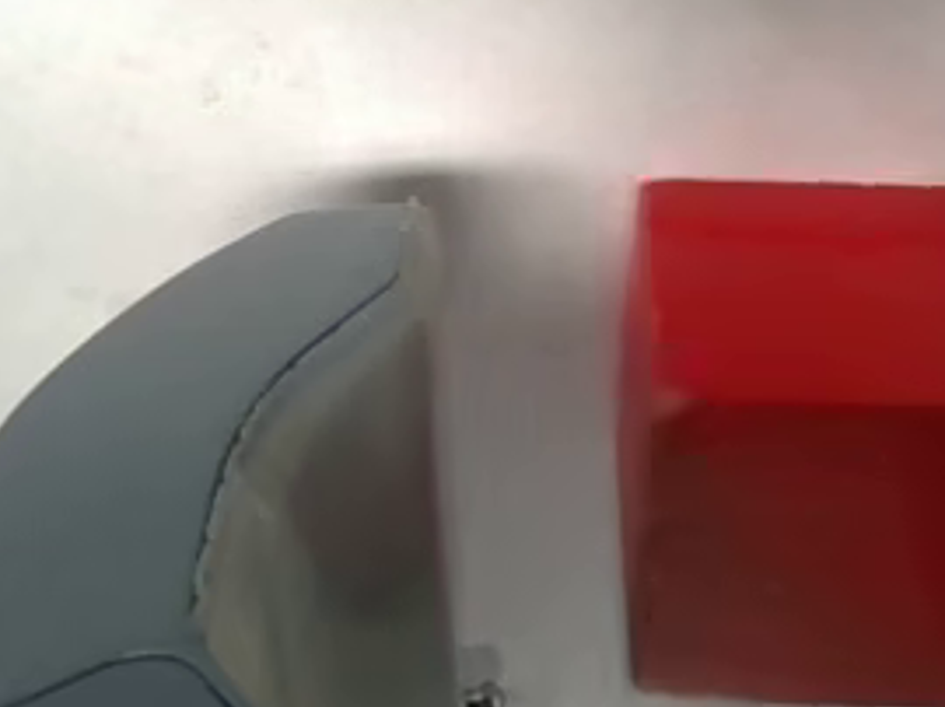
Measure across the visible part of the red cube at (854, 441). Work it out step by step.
Actual size ≈ 5.3 cm
Edge pixels: (845, 705), (863, 187)
Size in pixels = √((863 - 845)² + (705 - 187)²) = 518 px
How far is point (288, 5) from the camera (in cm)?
14.1
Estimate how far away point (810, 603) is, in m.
0.121
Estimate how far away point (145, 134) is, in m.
0.151
